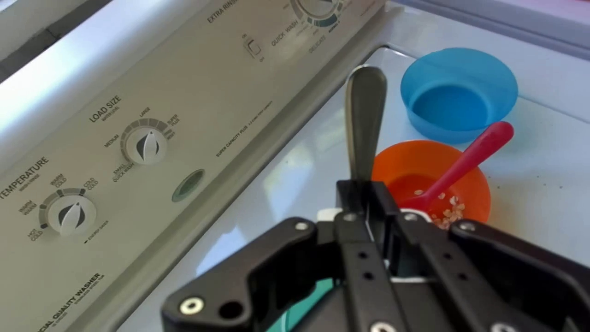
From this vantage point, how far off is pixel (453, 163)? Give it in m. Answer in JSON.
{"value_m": 0.351}
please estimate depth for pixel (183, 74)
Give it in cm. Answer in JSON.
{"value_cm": 36.2}
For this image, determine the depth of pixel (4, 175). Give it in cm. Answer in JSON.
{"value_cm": 28.7}
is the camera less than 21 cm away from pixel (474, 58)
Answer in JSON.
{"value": false}
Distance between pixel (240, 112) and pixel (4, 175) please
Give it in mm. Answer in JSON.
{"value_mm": 231}
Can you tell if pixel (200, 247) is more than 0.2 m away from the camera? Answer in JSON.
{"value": true}
